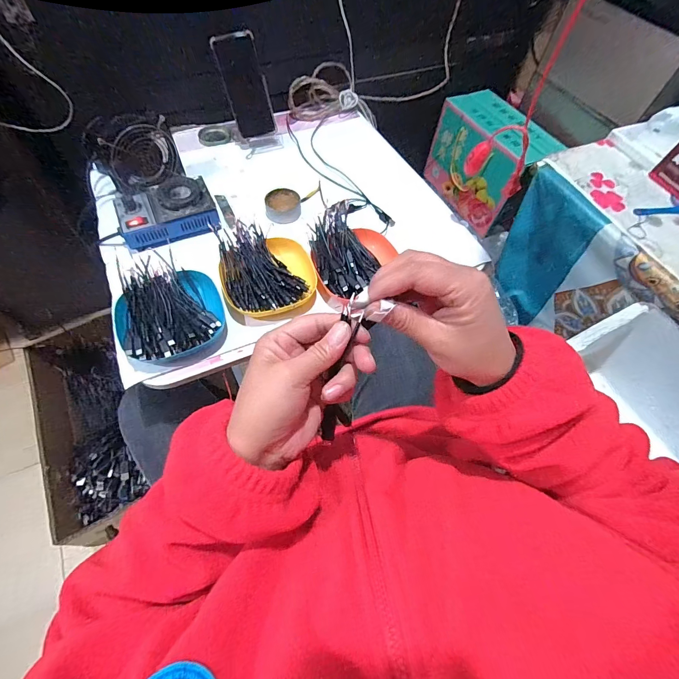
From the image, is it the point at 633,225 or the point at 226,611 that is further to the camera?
the point at 633,225

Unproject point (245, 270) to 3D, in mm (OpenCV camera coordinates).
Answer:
(-141, -105, 518)

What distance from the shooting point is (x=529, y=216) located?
766mm

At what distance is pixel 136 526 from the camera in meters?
0.256

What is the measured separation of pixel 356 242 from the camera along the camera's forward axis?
55.8 cm

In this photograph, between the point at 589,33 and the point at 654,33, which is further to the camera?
the point at 589,33

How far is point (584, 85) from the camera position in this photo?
807 mm

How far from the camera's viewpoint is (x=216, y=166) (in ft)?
2.245

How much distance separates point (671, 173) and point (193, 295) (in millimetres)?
906

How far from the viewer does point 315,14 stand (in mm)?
685

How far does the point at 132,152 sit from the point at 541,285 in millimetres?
888

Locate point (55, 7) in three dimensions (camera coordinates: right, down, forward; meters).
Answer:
(-0.451, -0.527, 0.545)

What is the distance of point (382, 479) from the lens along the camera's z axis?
12.51 inches

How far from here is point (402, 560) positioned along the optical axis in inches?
9.12

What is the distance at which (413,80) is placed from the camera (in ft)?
2.810

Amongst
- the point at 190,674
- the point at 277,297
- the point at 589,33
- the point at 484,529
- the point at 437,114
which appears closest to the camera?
the point at 190,674

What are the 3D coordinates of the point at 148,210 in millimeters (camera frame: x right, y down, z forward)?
(-312, -210, 560)

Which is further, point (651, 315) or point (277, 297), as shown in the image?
point (651, 315)

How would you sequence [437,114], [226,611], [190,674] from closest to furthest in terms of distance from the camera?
[190,674]
[226,611]
[437,114]

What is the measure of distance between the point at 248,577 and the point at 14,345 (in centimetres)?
125.3

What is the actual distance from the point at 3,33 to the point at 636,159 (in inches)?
45.52

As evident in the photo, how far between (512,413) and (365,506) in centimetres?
14.0

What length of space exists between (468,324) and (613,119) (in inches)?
34.97
